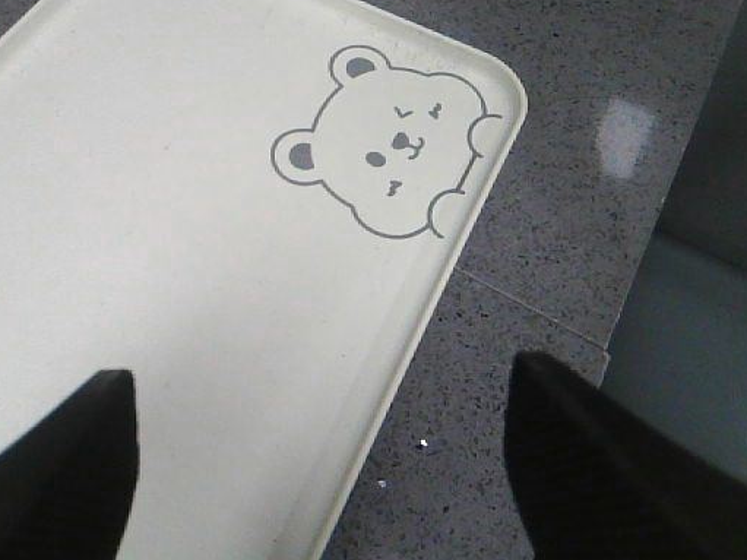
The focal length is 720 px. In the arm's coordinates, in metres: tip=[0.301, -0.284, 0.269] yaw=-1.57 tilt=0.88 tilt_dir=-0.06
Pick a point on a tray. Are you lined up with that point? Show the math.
Tray: pixel (209, 177)
Spot straight below the gripper: (270, 530)
Gap right in the image ~ -0.036 m
Gap up in the image ~ 0.164 m
Image right, in the arm's axes = (cos(yaw), sin(yaw)) = (cos(-1.57), sin(-1.57)) = (0.001, -1.000)
Image up, in the arm's axes = (-sin(yaw), cos(yaw)) = (1.000, 0.001)
Move = gap right * image right + gap up * image up = -0.036 * (0.001, -1.000) + 0.164 * (1.000, 0.001) = (0.164, 0.036) m
Goal = tip + move = (0.301, -0.284) + (0.164, 0.036) = (0.465, -0.248) m
Distance to move = sqrt(0.164**2 + 0.036**2) = 0.168 m
Lined up (within 0.02 m)? 0.168 >= 0.02, so no
